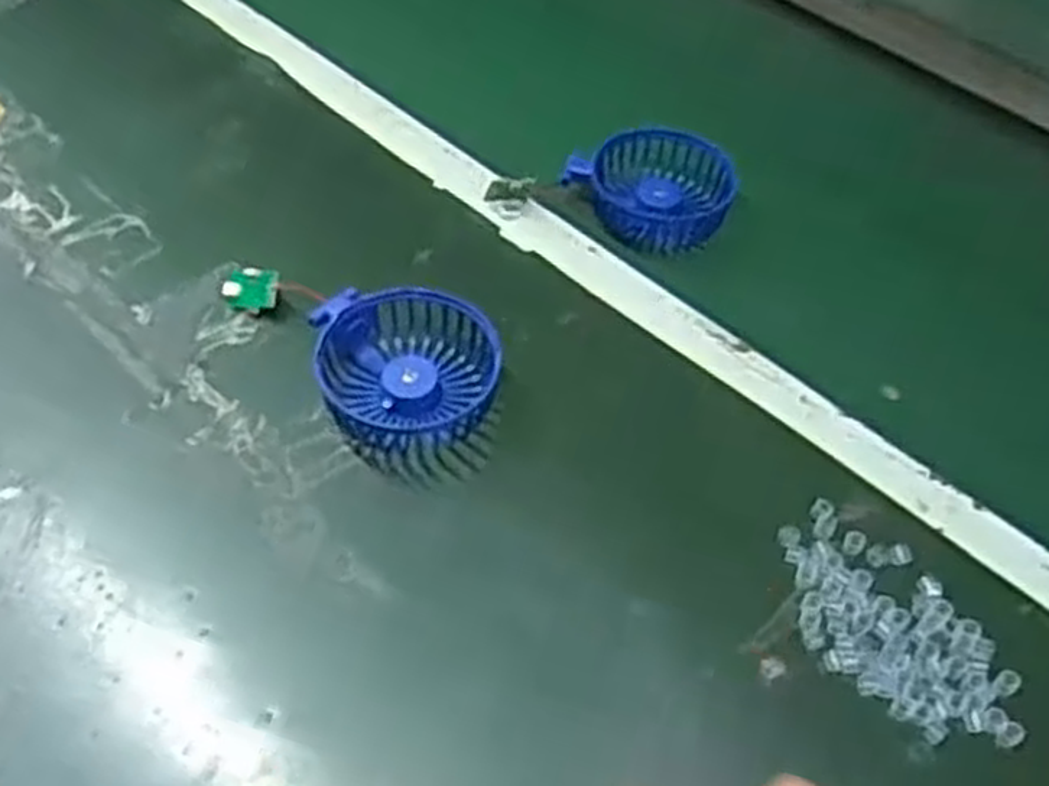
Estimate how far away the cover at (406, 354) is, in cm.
54.4
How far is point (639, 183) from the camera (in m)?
0.655
